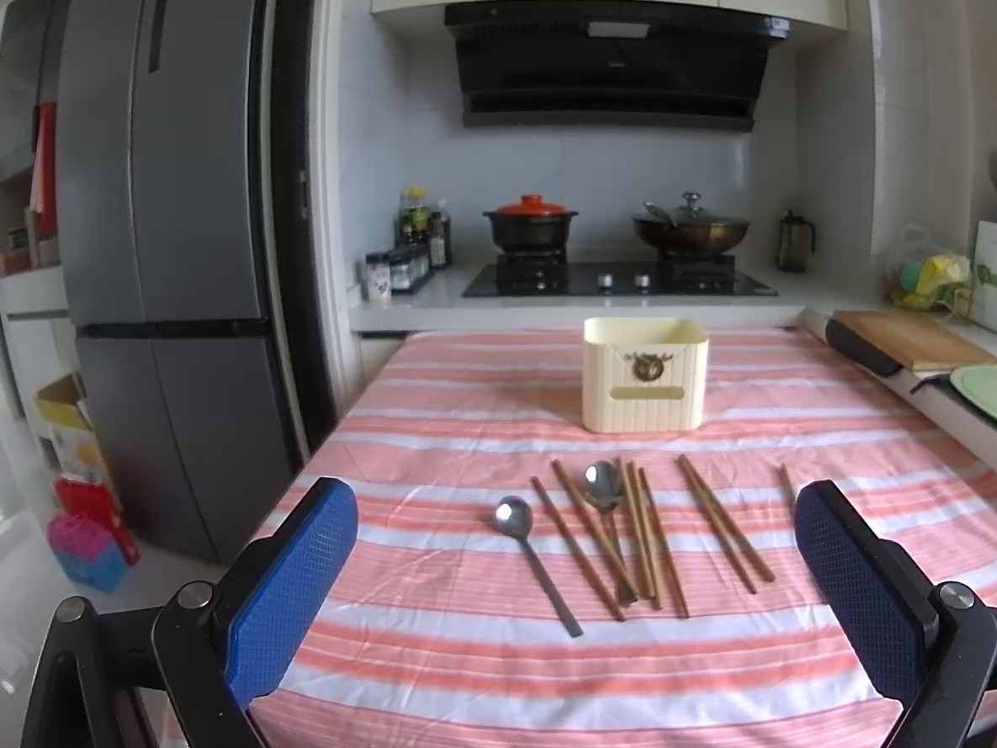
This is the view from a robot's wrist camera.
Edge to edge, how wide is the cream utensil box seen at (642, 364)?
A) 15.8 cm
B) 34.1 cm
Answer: A) 15.8 cm
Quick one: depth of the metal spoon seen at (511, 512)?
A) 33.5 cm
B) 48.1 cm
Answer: B) 48.1 cm
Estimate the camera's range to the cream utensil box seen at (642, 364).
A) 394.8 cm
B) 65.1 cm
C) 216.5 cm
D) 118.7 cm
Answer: B) 65.1 cm
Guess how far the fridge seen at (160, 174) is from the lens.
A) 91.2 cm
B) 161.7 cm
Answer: A) 91.2 cm
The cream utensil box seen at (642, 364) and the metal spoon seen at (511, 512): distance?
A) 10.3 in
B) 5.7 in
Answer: A) 10.3 in
